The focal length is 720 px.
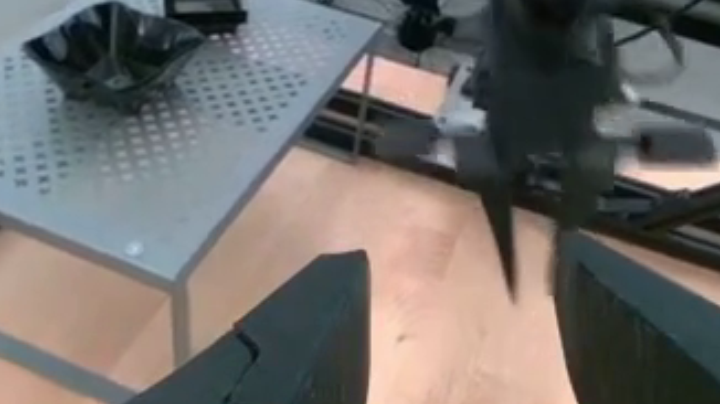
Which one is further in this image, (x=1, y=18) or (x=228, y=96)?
(x=1, y=18)

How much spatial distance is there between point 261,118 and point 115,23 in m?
0.117

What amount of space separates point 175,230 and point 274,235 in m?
0.219

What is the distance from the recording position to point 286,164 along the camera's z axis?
68.0cm

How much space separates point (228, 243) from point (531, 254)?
0.259m

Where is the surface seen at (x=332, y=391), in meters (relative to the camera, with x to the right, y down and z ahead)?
(-0.003, 0.020, 0.077)

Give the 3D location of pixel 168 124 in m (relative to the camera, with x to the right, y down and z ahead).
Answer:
(-0.123, -0.051, 0.464)

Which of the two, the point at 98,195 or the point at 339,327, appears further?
the point at 98,195

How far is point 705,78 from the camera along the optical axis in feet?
8.268

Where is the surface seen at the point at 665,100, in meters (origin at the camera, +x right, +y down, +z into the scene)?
(1.047, -0.347, 2.378)

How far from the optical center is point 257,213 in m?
0.630

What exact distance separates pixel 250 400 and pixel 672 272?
635 millimetres

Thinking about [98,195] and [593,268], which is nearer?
[593,268]

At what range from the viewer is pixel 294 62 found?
532 mm

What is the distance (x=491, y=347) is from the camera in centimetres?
55.3

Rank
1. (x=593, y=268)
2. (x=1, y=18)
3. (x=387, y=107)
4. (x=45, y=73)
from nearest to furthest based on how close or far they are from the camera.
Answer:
(x=593, y=268) < (x=45, y=73) < (x=387, y=107) < (x=1, y=18)

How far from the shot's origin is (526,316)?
578mm

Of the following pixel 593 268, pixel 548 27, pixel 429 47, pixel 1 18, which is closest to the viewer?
pixel 593 268

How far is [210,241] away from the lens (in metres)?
0.405

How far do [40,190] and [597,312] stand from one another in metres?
0.383

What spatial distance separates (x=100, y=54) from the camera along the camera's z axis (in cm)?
46.3

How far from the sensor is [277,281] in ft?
1.900

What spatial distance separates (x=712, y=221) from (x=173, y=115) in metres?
0.493
